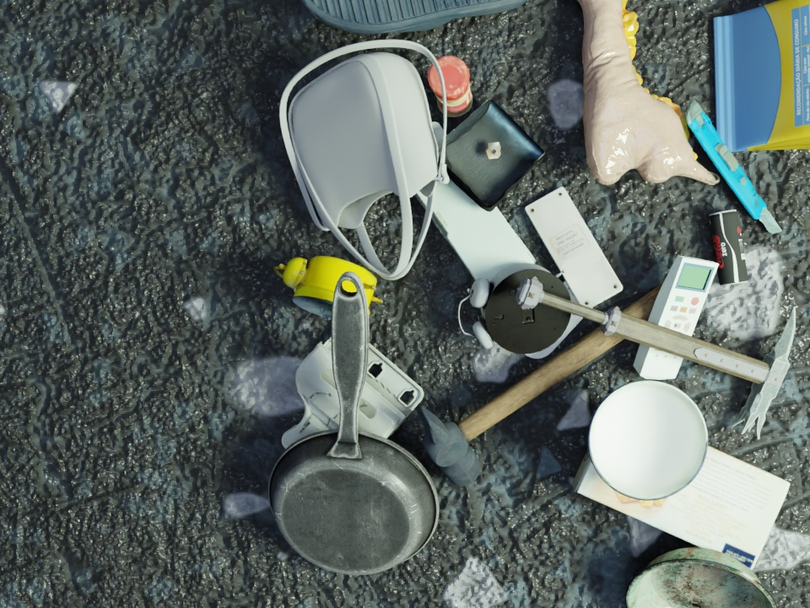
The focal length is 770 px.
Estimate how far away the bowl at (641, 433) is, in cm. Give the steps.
Edges: (588, 440), (707, 440)
Real size across the line of sight ≈ 12.1 cm
Size in the image = 707 - 588 = 119 px
Depth = focal length · real size / size in the image = 770 · 12.1 / 119 = 78.3 cm
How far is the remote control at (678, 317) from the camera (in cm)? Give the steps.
Edges: (696, 257), (650, 379)
Real size across the line of sight ≈ 14.1 cm
Size in the image = √((696 - 650)² + (379 - 257)²) = 130 px
Depth = focal length · real size / size in the image = 770 · 14.1 / 130 = 83.5 cm
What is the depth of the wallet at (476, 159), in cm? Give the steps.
Edges: (516, 122), (457, 184)
Real size across the line of sight ≈ 9.3 cm
Size in the image = √((516 - 457)² + (184 - 122)²) = 86 px
Depth = focal length · real size / size in the image = 770 · 9.3 / 86 = 83.3 cm
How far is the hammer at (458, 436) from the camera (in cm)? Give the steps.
Edges: (419, 412), (658, 289)
Real size across the line of sight ≈ 29.1 cm
Size in the image = √((658 - 419)² + (412 - 289)²) = 269 px
Depth = focal length · real size / size in the image = 770 · 29.1 / 269 = 83.3 cm
